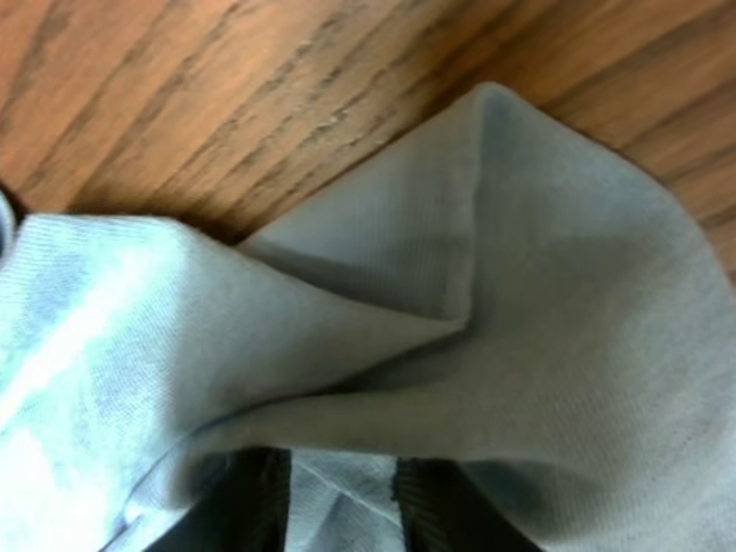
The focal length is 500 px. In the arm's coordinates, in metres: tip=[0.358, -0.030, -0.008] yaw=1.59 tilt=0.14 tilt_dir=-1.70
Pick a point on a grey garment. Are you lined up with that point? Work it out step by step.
Grey garment: pixel (486, 299)
Going straight down, the gripper lands at: (342, 456)
Gap right in the picture ≈ 0.023 m
Gap up in the picture ≈ 0.036 m
Picture right, in the arm's axes = (cos(yaw), sin(yaw)) = (cos(1.59), sin(1.59)) = (-0.019, 1.000)
Picture up, in the arm's axes = (-sin(yaw), cos(yaw)) = (-1.000, -0.019)
Move = gap right · picture right + gap up · picture up = 0.023 · (-0.019, 1.000) + 0.036 · (-1.000, -0.019) = (-0.036, 0.022) m
Target = tip + move = (0.358, -0.030) + (-0.036, 0.022) = (0.322, -0.008) m
Length of the move = √((-0.036)² + 0.022²) = 0.042 m
Lined up (within 0.02 m)? 0.042 ≥ 0.02, so no
